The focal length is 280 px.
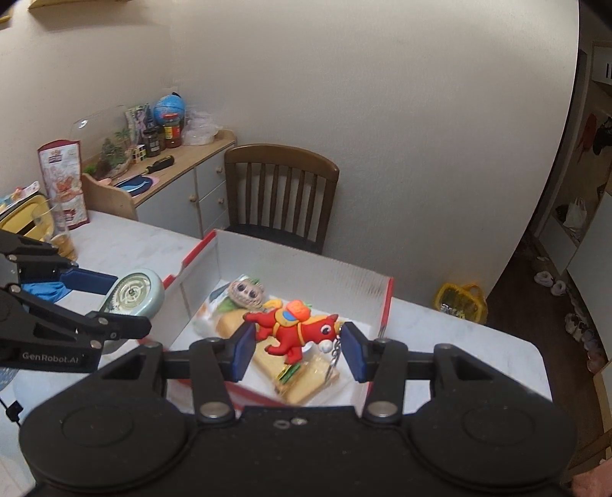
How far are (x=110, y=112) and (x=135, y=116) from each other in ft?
0.453

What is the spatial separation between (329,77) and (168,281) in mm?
900

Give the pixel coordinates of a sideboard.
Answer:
(183, 160)

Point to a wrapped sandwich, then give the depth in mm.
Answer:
(302, 374), 339 mm

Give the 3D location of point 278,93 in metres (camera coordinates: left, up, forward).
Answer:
(0.078, 0.633, 0.942)

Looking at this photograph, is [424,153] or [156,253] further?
[424,153]

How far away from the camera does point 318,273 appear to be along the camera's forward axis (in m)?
0.416

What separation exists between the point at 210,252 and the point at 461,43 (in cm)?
102.4

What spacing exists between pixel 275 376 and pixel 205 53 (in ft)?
3.878

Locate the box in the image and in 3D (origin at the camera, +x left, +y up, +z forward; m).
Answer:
[306,264], at (-0.010, -0.004, 0.415)

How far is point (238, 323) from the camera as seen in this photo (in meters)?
0.360

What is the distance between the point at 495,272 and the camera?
111.2cm

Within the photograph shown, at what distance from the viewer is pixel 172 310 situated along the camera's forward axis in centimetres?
37.0

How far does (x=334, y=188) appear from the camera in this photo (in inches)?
39.50

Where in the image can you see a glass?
(62, 234)

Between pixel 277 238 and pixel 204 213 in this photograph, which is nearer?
pixel 204 213

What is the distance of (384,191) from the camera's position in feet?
3.511

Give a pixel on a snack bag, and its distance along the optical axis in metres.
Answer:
(62, 184), 0.522 metres

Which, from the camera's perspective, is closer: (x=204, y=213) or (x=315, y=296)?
(x=315, y=296)

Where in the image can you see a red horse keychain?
(294, 327)

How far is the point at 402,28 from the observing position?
673 millimetres

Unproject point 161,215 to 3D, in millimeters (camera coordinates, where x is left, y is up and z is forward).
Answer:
(408, 135, 768)

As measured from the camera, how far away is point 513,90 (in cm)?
65.9
